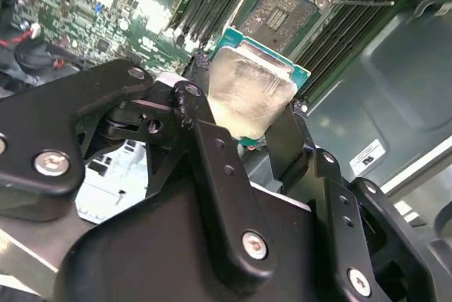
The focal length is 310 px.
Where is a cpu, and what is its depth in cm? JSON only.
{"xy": [252, 87], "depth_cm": 14.3}
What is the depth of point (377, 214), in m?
0.10
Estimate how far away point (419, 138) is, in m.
0.20
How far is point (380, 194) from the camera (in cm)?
11.1
